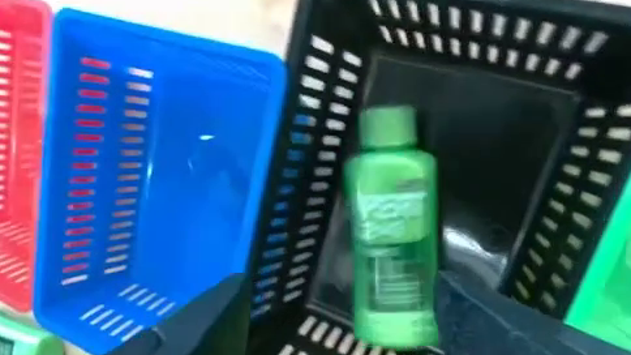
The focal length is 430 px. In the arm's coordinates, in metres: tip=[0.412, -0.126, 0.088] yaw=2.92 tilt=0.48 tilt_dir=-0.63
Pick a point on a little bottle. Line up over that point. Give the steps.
Little bottle: at (391, 226)
Where the gripper would land: (412, 246)
Gap right in the picture ≈ -0.009 m
Gap up in the picture ≈ 0.008 m
Picture right, in the arm's axes = (cos(yaw), sin(yaw)) = (cos(2.92), sin(2.92)) = (-0.976, 0.220)
Picture up, in the arm's axes = (-sin(yaw), cos(yaw)) = (-0.220, -0.976)
Move = gap right × picture right + gap up × picture up = -0.009 × (-0.976, 0.220) + 0.008 × (-0.220, -0.976) = (0.007, -0.010) m
New position = tip + move = (0.412, -0.126) + (0.007, -0.010) = (0.419, -0.136) m
Distance to move = √(0.007² + (-0.010)²) = 0.012 m
Already lined up (within 0.02 m)? 0.012 < 0.02, so yes
